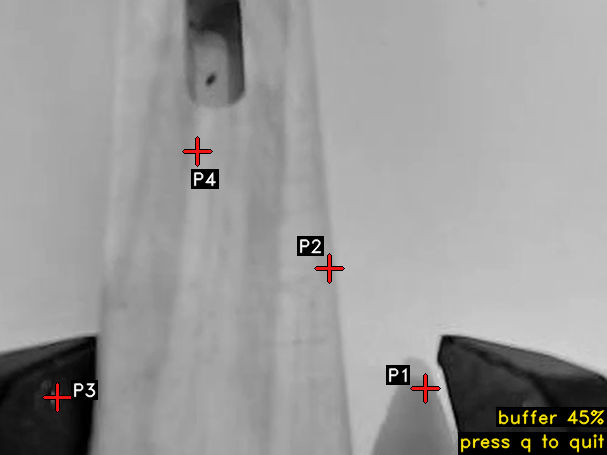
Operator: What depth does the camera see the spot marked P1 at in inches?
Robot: 4.2
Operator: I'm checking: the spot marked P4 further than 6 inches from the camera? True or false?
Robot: False.
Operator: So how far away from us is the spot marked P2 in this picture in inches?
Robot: 3.6
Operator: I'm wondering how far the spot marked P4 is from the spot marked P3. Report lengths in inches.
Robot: 1.9
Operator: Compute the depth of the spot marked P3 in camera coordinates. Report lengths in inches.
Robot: 3.1
